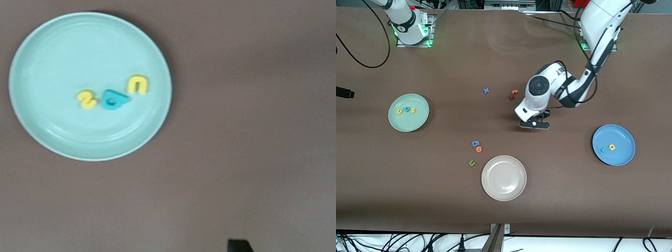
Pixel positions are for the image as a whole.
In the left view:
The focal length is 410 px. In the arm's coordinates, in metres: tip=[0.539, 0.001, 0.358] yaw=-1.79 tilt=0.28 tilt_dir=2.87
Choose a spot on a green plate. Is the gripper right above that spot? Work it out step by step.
Green plate: at (44, 121)
Going straight down, the gripper lands at: (130, 36)
Error right in the picture: about -0.116 m
Error up in the picture: about -0.115 m
Picture right, in the arm's axes = (cos(yaw), sin(yaw)) = (cos(-1.79), sin(-1.79)) = (-0.217, -0.976)
Picture up, in the arm's axes = (-sin(yaw), cos(yaw)) = (0.976, -0.217)
Move = error right * picture right + error up * picture up = -0.116 * (-0.217, -0.976) + (-0.115) * (0.976, -0.217) = (-0.087, 0.138) m
Target = tip + move = (0.539, 0.001) + (-0.087, 0.138) = (0.452, 0.139) m
Length of the move = sqrt((-0.087)^2 + 0.138^2) = 0.163 m
Lined up (within 0.02 m)? 0.163 >= 0.02, so no
